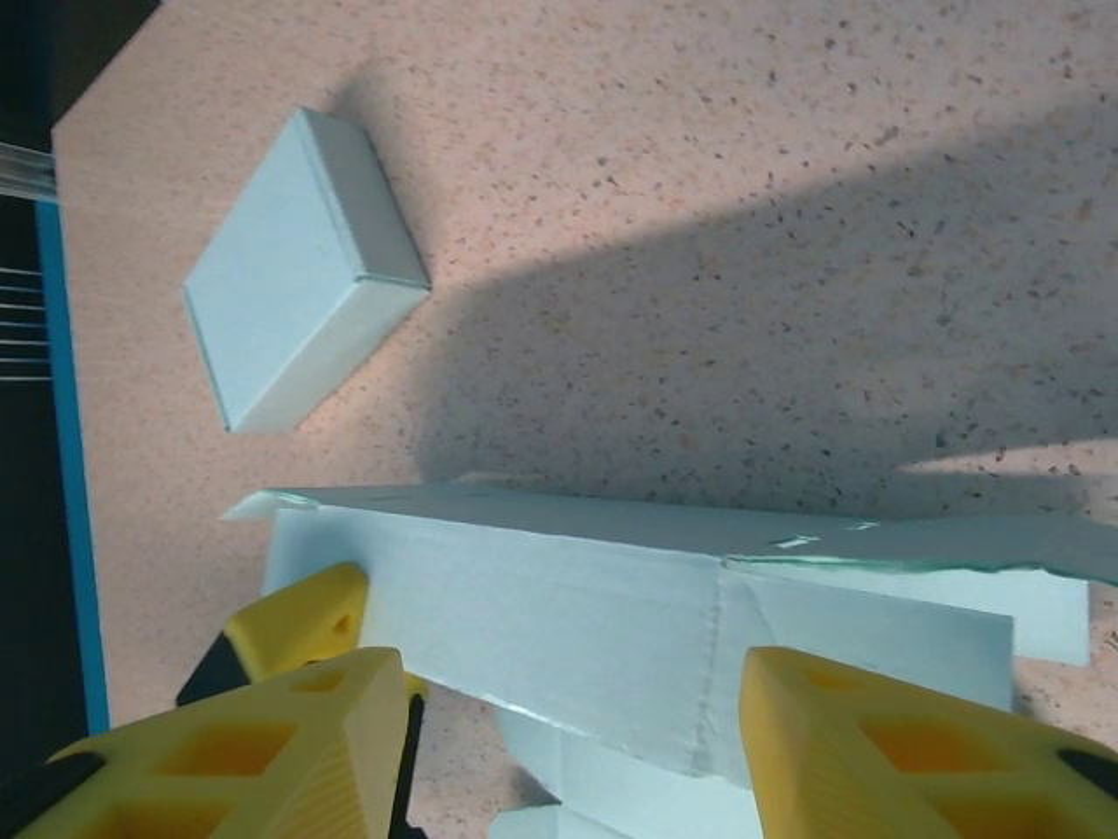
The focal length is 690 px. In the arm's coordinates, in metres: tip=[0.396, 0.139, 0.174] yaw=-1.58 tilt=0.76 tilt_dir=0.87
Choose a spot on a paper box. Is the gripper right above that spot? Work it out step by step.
Paper box: pixel (308, 275)
Going straight down, the gripper lands at: (725, 601)
Offset right in the picture: about -0.243 m
Offset up in the picture: about 0.109 m
Picture right, in the arm's axes = (cos(yaw), sin(yaw)) = (cos(-1.58), sin(-1.58)) = (-0.009, -1.000)
Picture up, in the arm's axes = (-sin(yaw), cos(yaw)) = (1.000, -0.009)
Move = offset right * picture right + offset up * picture up = -0.243 * (-0.009, -1.000) + 0.109 * (1.000, -0.009) = (0.111, 0.242) m
Target = tip + move = (0.396, 0.139) + (0.111, 0.242) = (0.507, 0.381) m
Distance to move = sqrt(0.111^2 + 0.242^2) = 0.266 m
Lined up (within 0.02 m)? 0.266 >= 0.02, so no
